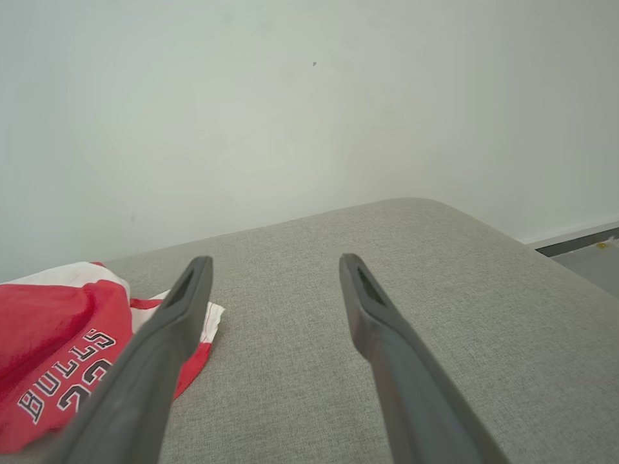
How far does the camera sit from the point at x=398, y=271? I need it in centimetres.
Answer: About 31.4 cm from the camera.
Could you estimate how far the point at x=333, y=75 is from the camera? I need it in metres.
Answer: Looks like 0.581 m.
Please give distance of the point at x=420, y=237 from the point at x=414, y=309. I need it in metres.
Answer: Just about 0.135 m.
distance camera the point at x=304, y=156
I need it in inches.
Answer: Close to 24.4 in.
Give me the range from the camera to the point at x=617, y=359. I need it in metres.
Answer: 0.204 m or so.
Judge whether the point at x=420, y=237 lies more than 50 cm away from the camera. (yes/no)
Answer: no
